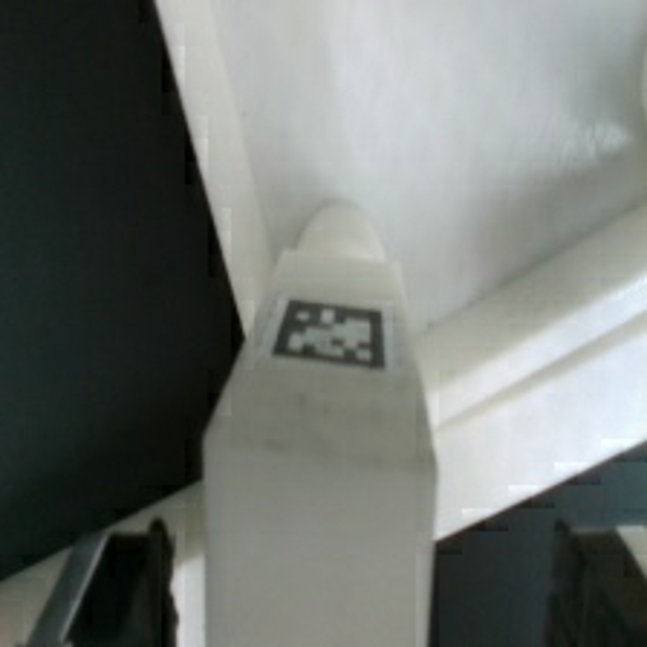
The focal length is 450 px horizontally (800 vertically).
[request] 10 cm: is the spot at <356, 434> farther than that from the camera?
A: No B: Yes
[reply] A: No
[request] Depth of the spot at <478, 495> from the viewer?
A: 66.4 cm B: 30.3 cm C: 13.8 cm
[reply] C: 13.8 cm
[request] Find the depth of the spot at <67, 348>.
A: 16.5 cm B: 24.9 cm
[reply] A: 16.5 cm
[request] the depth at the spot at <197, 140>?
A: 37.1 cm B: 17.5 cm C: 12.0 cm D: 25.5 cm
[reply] C: 12.0 cm
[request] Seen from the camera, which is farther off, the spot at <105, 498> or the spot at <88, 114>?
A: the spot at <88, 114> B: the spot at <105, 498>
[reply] B: the spot at <105, 498>
